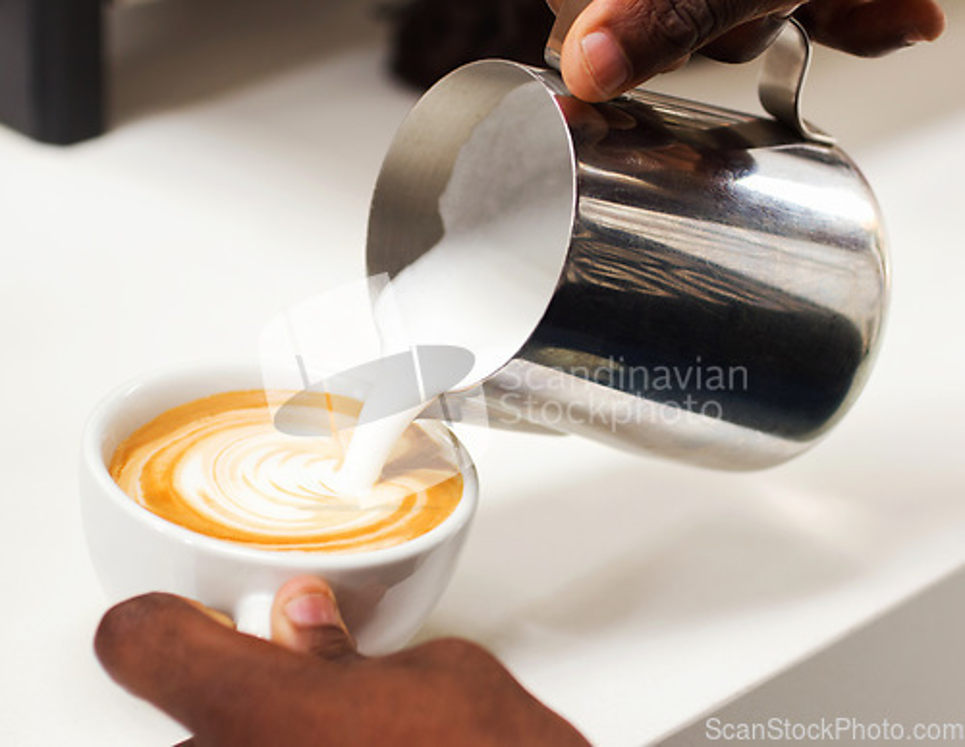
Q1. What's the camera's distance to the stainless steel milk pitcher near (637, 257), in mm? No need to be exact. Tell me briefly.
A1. Looks like 483 mm.

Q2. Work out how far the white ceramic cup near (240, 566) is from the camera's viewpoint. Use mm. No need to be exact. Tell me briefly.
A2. Close to 448 mm.

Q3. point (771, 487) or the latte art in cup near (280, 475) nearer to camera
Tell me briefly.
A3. Going with the latte art in cup near (280, 475).

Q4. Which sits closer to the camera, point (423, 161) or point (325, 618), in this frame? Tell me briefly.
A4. Point (325, 618) is nearer.

